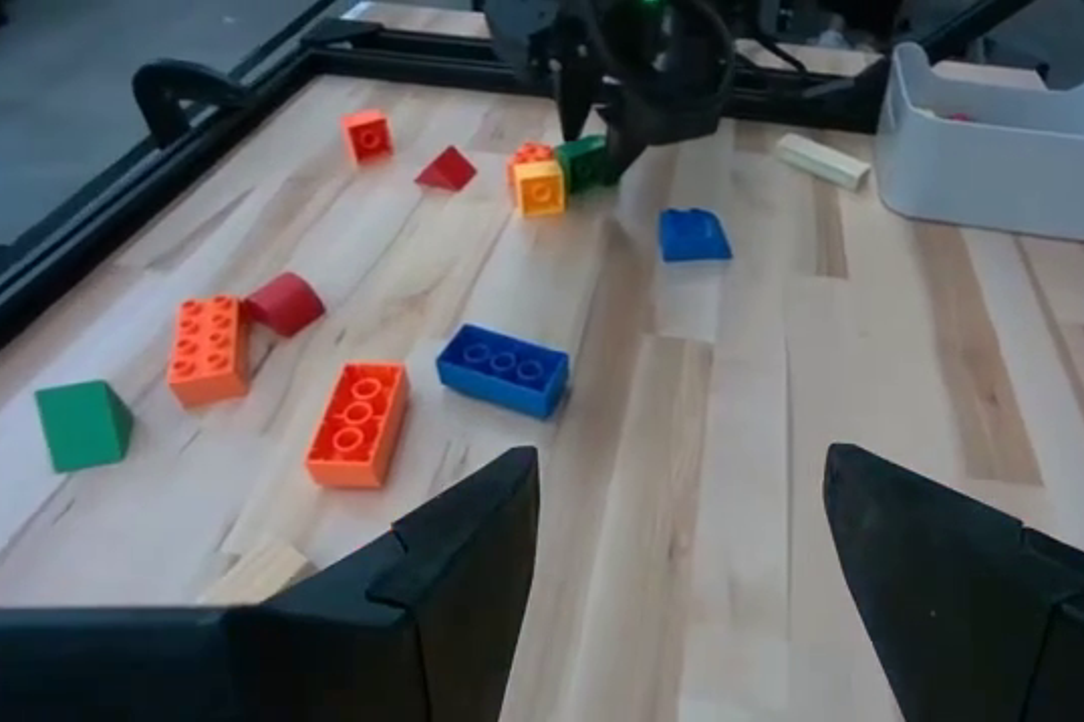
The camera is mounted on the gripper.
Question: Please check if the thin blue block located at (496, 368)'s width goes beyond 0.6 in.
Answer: Yes

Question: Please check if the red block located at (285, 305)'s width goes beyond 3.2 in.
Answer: No

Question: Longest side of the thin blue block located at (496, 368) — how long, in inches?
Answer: Looks like 2.7 in.

